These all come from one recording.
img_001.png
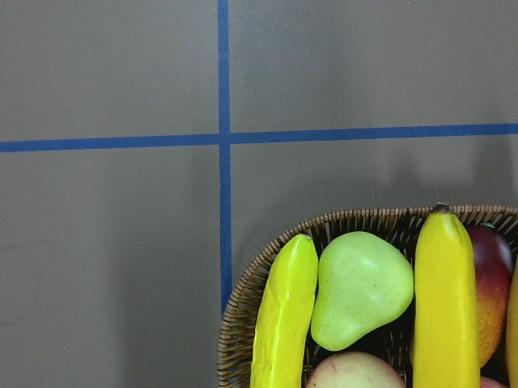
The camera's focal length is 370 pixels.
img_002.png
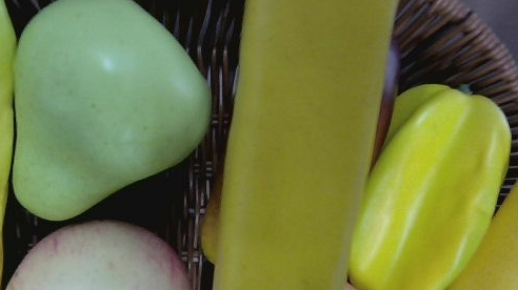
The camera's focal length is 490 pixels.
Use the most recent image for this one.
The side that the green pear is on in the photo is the left.
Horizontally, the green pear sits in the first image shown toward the right.
